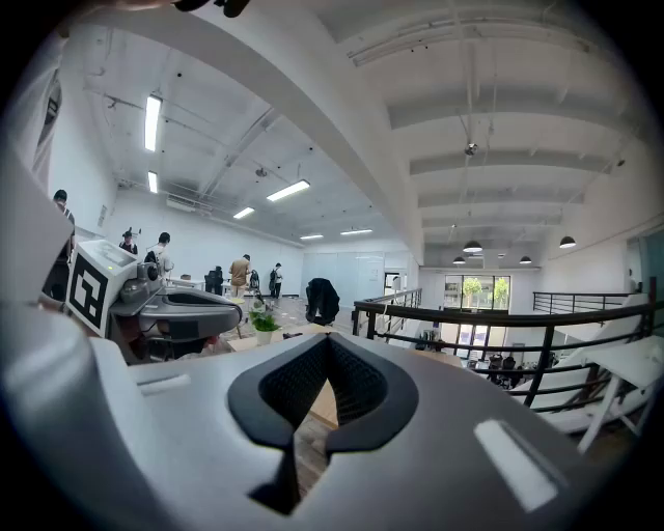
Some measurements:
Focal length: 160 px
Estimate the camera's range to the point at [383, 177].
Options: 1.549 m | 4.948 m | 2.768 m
1.549 m
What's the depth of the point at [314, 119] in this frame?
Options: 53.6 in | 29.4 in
29.4 in
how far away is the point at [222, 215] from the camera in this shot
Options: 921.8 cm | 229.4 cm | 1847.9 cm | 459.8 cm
459.8 cm
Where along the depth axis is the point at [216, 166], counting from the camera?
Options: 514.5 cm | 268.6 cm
268.6 cm
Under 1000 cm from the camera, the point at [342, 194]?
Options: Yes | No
Yes
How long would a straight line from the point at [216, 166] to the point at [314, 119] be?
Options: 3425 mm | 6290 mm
3425 mm
